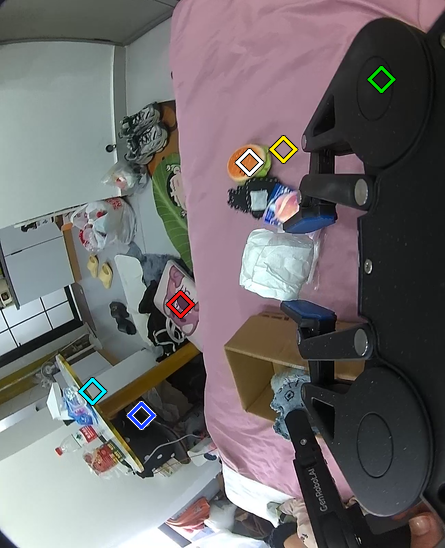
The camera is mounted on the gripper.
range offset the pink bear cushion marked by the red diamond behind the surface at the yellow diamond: 850 mm
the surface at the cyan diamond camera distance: 1355 mm
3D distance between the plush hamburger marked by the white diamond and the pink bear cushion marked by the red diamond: 924 mm
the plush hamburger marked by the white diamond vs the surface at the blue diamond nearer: The plush hamburger marked by the white diamond
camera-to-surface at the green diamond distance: 39 mm
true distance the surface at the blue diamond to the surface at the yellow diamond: 1486 mm
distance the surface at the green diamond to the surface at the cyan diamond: 1818 mm
